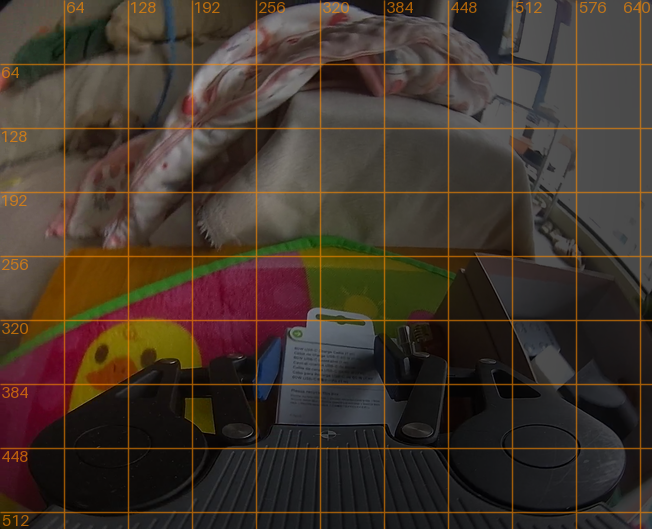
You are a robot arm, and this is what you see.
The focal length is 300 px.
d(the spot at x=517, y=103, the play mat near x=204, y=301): 2392 millimeters
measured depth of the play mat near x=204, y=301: 199 millimeters
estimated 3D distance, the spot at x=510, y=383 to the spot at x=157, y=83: 881 millimeters
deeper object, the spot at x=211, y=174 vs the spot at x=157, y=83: the spot at x=157, y=83
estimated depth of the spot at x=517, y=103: 1647 millimeters
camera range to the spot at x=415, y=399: 74 millimeters
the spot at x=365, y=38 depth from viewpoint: 200 millimeters
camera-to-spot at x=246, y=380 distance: 92 millimeters
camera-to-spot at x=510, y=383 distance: 75 millimeters
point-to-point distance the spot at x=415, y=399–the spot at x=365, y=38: 260 millimeters
